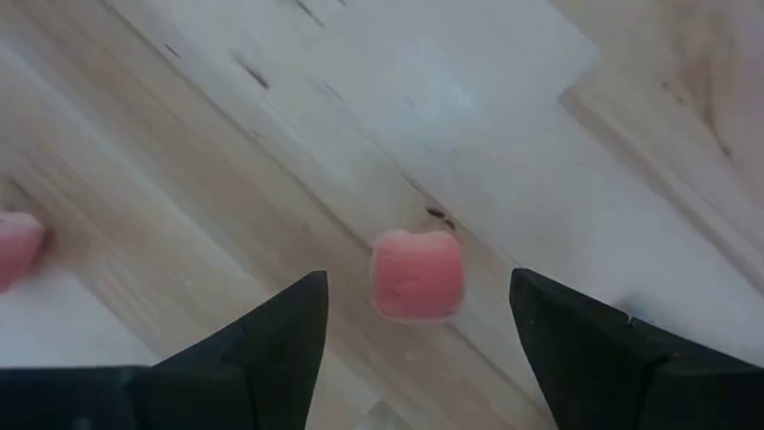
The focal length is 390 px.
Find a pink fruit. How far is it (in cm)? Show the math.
Location: (22, 232)
Opposite edges: (22, 213), (22, 276)
Size in pixels = 276 − 213 = 63 px
Real size ≈ 2.1 cm
Depth = focal length × real size ÷ size in pixels = 390 × 2.1 ÷ 63 = 13.0 cm
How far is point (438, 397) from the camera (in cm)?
13.0
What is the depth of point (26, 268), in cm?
13.3
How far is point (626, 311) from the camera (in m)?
0.126
